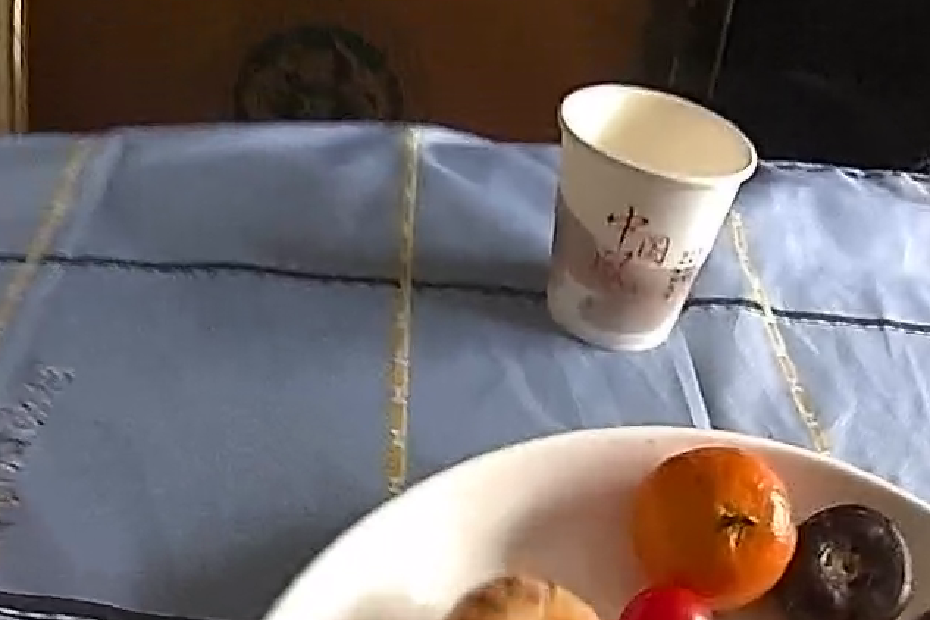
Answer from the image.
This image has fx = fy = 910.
**If only the right half of the picture were blacked out, would the paper cup be mostly blacked out too?**
yes

**If arms enter from the left and right edges of the photo and the nearer arm always does the grasp, should the left arm take the paper cup?**
no

